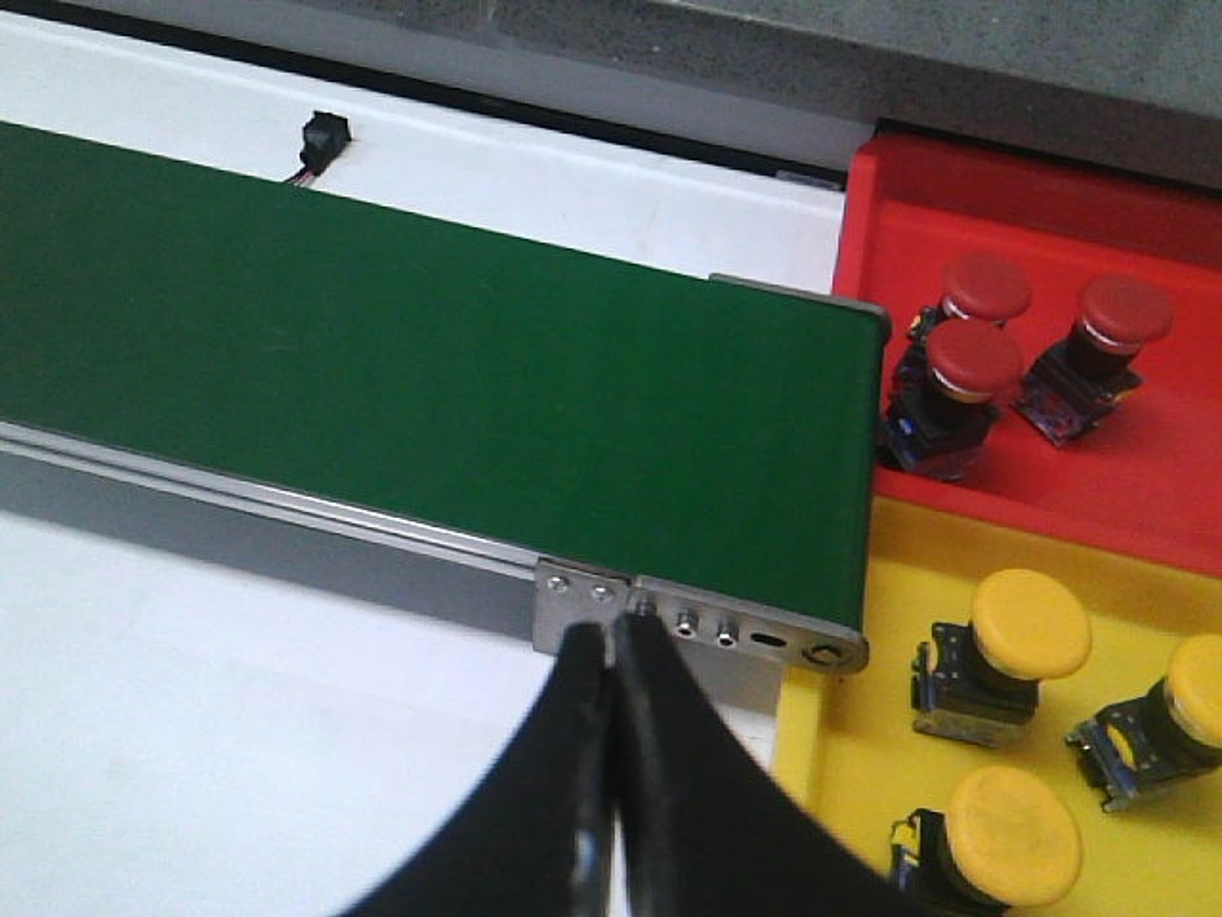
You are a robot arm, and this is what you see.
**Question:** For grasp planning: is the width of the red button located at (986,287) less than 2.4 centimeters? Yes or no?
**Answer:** no

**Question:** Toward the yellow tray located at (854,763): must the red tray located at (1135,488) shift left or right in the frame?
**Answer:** left

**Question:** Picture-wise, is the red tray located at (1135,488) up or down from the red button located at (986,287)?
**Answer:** down

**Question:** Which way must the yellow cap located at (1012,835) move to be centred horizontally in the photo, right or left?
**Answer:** left

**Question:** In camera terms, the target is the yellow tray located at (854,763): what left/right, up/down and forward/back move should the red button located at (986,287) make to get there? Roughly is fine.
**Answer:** left 7 centimeters; down 18 centimeters; back 5 centimeters

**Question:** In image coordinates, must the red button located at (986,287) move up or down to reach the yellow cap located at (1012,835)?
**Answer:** down

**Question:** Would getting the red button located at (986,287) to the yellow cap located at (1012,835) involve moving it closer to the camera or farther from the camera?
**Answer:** closer

